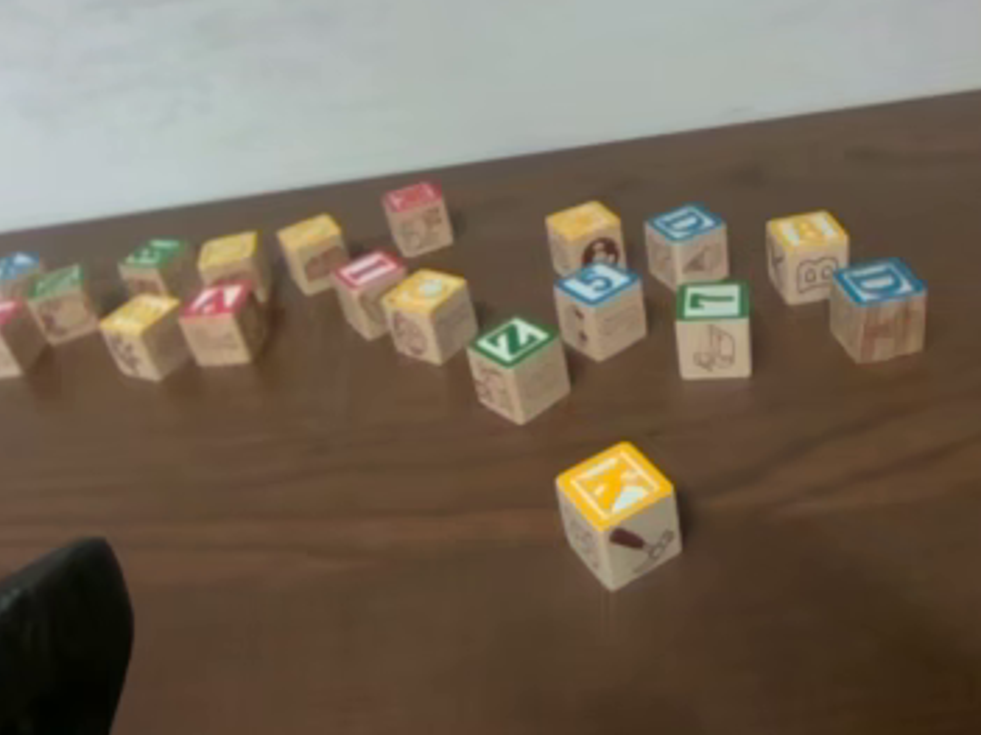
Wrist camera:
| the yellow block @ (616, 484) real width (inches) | 1.1 |
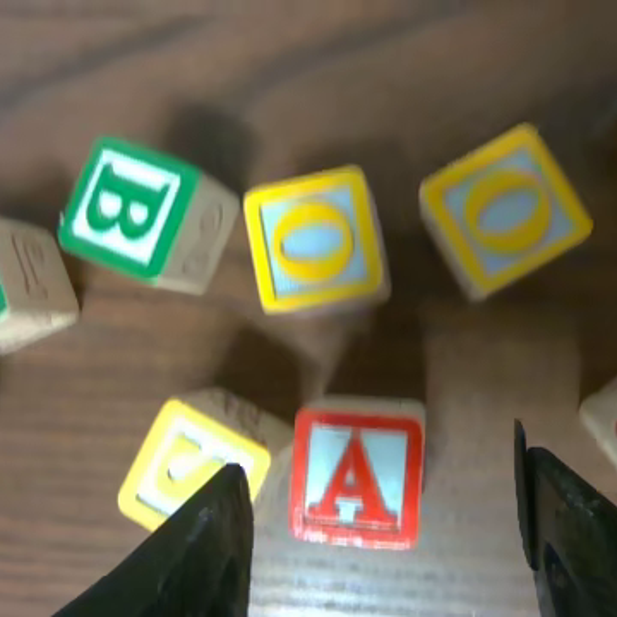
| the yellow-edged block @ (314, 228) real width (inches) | 1.2 |
